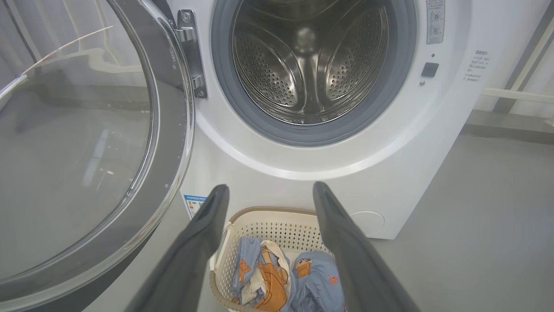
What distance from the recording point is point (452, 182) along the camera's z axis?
0.82 meters

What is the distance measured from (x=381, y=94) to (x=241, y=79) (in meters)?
0.25

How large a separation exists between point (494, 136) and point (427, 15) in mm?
1332

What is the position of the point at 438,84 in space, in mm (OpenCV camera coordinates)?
(272, -114, 346)

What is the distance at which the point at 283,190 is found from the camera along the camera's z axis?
0.50 m

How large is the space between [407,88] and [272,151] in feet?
0.91

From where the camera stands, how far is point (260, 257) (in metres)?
0.47

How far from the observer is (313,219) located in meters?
0.51

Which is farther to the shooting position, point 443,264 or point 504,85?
point 504,85

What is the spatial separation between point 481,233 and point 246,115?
2.563 feet

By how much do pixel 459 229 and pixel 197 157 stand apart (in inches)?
30.85

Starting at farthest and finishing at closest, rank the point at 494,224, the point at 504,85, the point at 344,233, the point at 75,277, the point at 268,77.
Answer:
the point at 504,85
the point at 494,224
the point at 268,77
the point at 75,277
the point at 344,233

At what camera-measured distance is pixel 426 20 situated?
0.30m

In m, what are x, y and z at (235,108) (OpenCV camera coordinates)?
(-0.077, -0.084, 0.409)

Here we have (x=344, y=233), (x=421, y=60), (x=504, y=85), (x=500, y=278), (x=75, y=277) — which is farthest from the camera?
(x=504, y=85)

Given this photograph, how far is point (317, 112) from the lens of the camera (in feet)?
1.43

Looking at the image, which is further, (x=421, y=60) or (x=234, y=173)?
(x=234, y=173)

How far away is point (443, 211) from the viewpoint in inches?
27.20

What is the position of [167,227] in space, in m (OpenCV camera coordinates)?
(-0.315, 0.219, 0.617)

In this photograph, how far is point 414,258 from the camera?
55.2 cm

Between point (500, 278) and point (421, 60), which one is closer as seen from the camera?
point (421, 60)

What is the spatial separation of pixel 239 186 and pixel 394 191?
1.165 feet

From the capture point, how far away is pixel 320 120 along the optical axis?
1.436 feet
